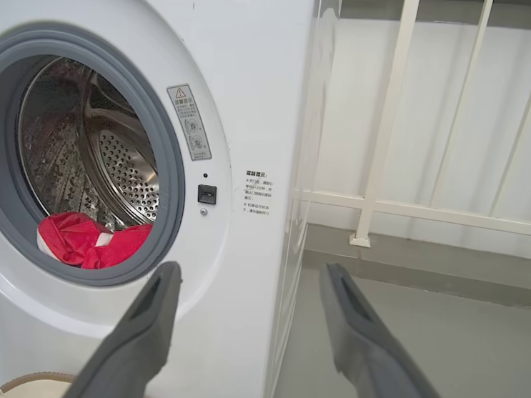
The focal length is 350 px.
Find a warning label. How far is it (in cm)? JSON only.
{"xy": [180, 93], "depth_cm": 36.7}
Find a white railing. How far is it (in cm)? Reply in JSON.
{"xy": [368, 204], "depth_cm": 123.3}
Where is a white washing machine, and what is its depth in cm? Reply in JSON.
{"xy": [142, 81], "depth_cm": 37.8}
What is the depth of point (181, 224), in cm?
42.6
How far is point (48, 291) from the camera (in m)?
0.536
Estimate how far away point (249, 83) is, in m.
0.328
